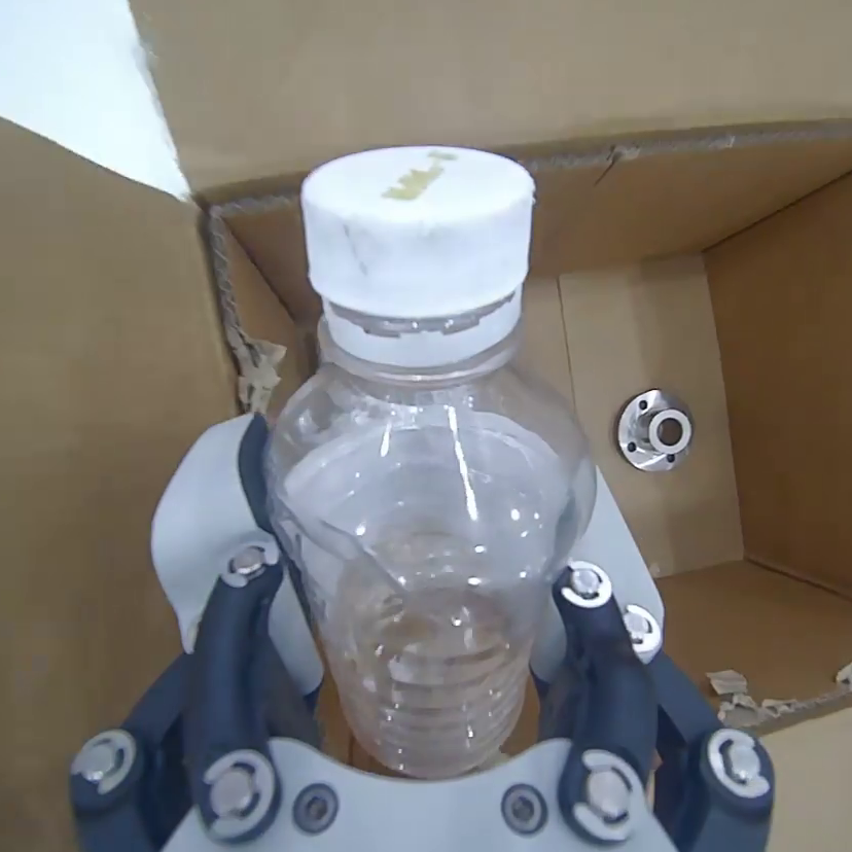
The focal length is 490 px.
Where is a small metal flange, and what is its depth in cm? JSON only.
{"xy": [658, 427], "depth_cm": 34.9}
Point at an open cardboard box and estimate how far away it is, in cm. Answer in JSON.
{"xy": [824, 405], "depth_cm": 26.7}
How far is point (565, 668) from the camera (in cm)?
8.7
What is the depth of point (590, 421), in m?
0.345
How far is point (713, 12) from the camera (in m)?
0.163
